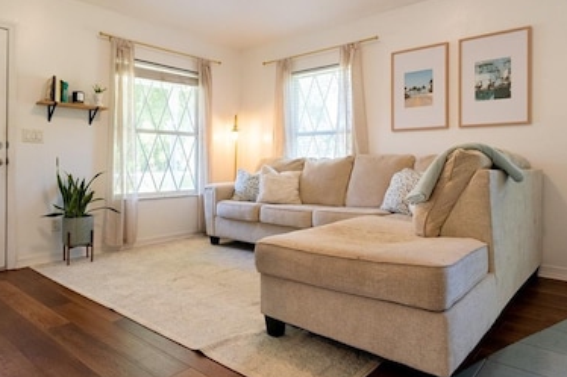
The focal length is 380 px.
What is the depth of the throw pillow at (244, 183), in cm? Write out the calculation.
Opposite edges: (245, 170), (245, 201)
Real size: about 34.2 cm
Apparent size = 201 - 170 = 31 px
Distance = focal length * real size / apparent size = 380 * 34.2 / 31 = 419.2 cm
